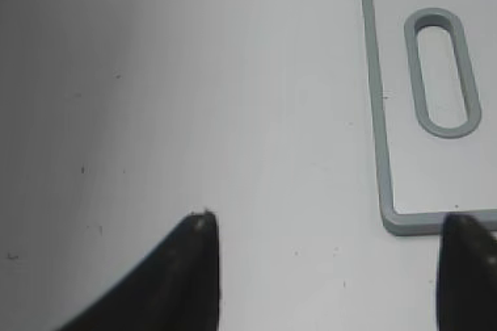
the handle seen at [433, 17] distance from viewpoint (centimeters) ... 45.0
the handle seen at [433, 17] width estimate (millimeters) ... 40
